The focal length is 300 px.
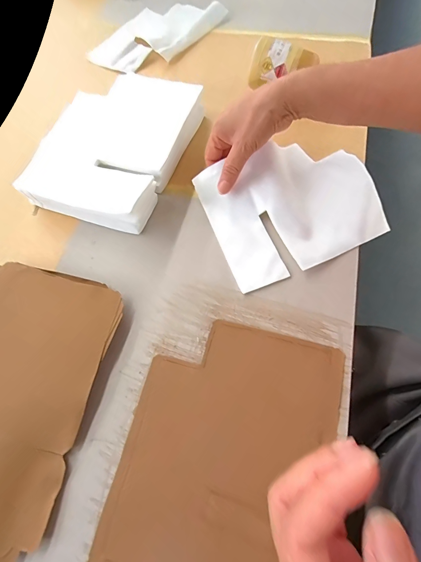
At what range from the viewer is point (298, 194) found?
0.388 meters

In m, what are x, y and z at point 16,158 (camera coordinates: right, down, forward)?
(-0.296, -0.187, 0.451)

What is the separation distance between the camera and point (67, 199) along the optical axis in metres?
0.370

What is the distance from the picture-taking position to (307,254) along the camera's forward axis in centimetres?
35.3

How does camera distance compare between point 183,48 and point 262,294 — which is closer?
point 262,294

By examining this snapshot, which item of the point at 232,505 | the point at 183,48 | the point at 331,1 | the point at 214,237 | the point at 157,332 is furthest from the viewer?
the point at 331,1

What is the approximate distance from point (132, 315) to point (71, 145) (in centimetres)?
24.8

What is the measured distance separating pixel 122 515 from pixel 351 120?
0.453m

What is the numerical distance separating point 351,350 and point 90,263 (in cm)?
32.6

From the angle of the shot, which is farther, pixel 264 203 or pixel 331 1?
pixel 331 1

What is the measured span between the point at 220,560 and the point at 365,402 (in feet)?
0.822

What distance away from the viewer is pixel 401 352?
412mm

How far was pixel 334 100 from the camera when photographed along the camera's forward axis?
0.298 metres

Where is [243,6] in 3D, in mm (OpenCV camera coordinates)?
(70, -578, 624)

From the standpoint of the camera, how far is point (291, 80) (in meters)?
0.299

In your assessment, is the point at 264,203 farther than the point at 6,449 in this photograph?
Yes

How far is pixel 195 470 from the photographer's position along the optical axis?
0.929ft

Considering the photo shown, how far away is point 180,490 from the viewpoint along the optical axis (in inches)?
10.87

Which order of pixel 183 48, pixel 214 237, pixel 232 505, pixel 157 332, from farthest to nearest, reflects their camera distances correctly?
pixel 183 48, pixel 214 237, pixel 157 332, pixel 232 505

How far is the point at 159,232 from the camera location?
1.283 ft

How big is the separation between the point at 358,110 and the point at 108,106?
33.3 cm

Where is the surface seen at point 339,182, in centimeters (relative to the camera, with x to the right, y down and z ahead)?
(17.5, -13.2, 40.0)

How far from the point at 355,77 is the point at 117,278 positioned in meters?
0.331
